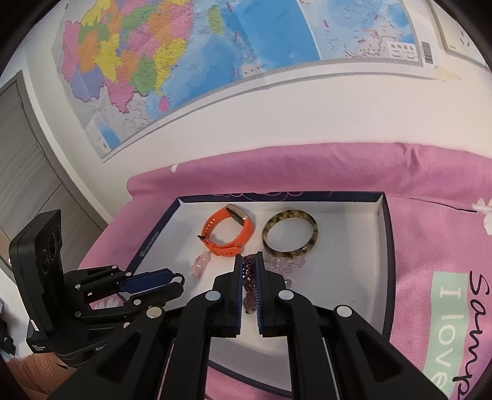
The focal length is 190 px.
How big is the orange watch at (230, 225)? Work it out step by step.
True size ≈ 6.1 cm
Endpoints: (213, 253), (241, 209)
Size in the image = √((241 - 213)² + (253 - 209)²) = 52 px
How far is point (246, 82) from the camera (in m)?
0.215
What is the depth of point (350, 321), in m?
0.053
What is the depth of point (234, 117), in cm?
26.7
